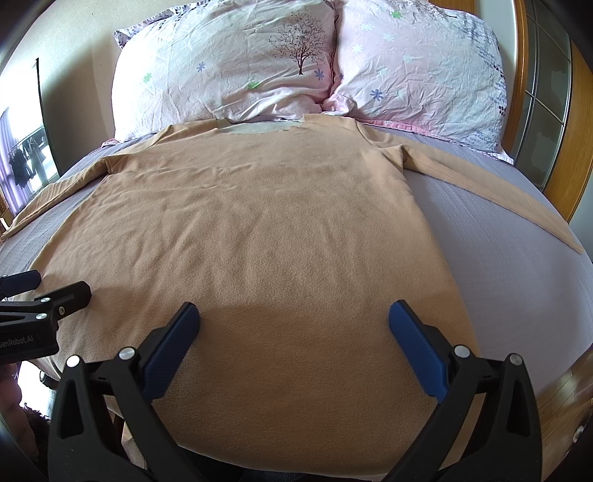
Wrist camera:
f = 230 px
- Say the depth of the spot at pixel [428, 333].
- 0.075 m
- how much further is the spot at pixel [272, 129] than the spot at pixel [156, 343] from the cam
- 0.283 m
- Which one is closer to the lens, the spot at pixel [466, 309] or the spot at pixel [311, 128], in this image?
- the spot at pixel [466, 309]
